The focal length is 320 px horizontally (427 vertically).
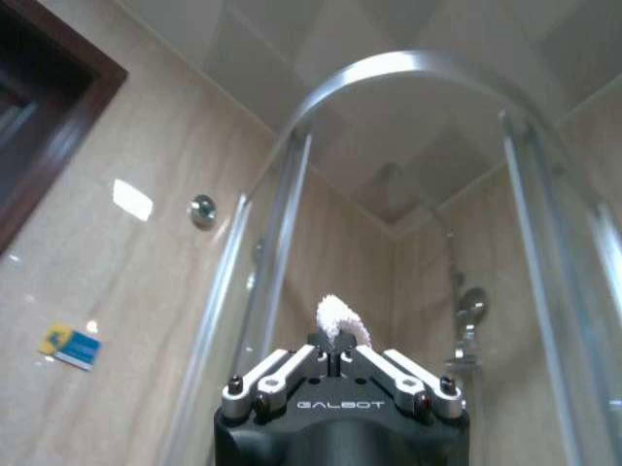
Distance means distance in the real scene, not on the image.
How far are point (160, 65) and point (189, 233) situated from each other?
0.551m

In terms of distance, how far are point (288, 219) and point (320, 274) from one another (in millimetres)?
582

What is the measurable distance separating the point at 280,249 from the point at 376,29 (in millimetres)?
720

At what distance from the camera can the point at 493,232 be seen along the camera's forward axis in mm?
1231

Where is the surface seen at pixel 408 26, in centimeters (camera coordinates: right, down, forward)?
(32.7, -53.3, 105.6)

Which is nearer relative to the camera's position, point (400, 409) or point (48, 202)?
point (400, 409)

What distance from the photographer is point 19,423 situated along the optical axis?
29.07 inches

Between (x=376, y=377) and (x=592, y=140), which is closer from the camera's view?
(x=376, y=377)

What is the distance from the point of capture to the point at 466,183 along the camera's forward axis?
1.346m

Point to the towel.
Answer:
[339, 317]

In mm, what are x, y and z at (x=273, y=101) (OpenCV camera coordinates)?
(-166, -441, 1363)

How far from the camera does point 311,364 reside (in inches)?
6.41

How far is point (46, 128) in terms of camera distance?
105.8 cm

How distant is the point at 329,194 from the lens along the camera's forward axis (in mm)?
1545

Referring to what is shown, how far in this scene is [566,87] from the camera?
1.059 meters

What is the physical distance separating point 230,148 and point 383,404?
1292mm

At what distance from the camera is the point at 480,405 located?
41.15 inches

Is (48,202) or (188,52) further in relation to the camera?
(188,52)
